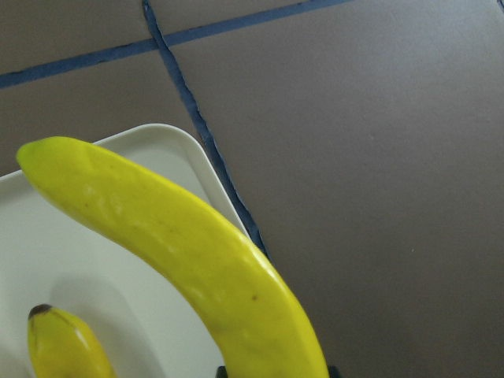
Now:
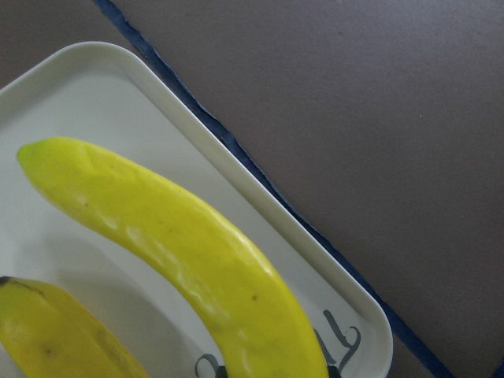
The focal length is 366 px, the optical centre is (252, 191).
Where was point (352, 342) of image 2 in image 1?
out of view
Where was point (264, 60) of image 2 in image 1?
[298, 170]
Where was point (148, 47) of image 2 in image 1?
[209, 136]
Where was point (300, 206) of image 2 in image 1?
hidden
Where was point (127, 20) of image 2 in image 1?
[198, 110]
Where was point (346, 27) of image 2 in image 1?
[369, 159]
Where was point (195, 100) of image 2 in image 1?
[235, 189]
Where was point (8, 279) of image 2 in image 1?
[49, 308]
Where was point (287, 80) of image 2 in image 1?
[311, 191]
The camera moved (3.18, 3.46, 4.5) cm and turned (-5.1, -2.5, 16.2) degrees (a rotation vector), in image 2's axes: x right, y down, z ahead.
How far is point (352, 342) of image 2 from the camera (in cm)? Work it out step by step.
Same point in image 1: out of view, so can't triangulate
Estimated depth ≈ 22.1 cm
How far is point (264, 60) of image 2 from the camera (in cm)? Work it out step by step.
Same point in image 1: (298, 170)
Lens distortion: small
Corrected for the turn = (298, 170) rotated by (5.1, 2.5, -16.2) degrees = (302, 123)
Shift in y = 123 − 60 = 63 px
Pixels from centre = 123 − 191 = -68 px
Depth = (focal length × move down − pixels from centre × move ahead) ÷ shift = (366 × 3.46 − (-68) × 4.5) ÷ 63 = (1266.36 − (-306)) ÷ 63 = 1572.36 ÷ 63 = 25.0 cm
